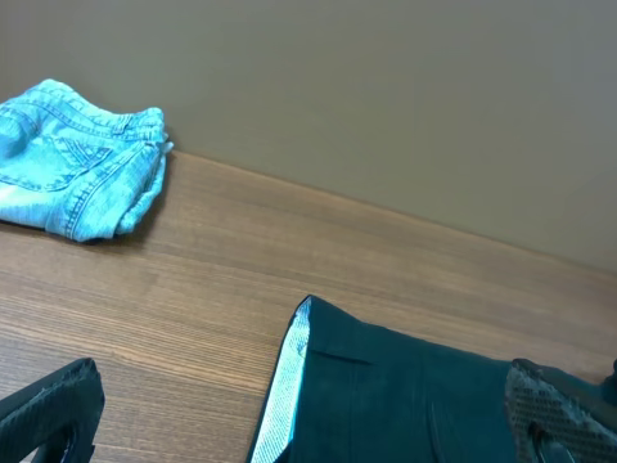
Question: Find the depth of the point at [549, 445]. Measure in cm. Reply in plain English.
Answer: The z-distance from the camera to the point at [549, 445] is 8.2 centimeters.

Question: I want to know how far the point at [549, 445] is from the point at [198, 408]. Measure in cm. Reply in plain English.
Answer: Straight-line distance, the point at [549, 445] to the point at [198, 408]: 23.4 centimeters.

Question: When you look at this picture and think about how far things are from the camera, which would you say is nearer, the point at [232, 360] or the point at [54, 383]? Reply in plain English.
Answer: In the depth comparison of the point at [232, 360] and the point at [54, 383], the closer one is the point at [54, 383].

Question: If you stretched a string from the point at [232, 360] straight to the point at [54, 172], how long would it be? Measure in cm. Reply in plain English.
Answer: As the crow flies, the point at [232, 360] to the point at [54, 172] is 26.1 centimeters.

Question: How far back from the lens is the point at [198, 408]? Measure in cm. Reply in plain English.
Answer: From the lens, the point at [198, 408] is about 27.0 centimeters away.

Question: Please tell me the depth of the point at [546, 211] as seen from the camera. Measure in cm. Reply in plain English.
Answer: The point at [546, 211] sits 63.5 centimeters from the camera.

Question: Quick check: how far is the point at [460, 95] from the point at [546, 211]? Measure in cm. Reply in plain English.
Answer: The point at [460, 95] and the point at [546, 211] sit about 23.9 centimeters from each other.

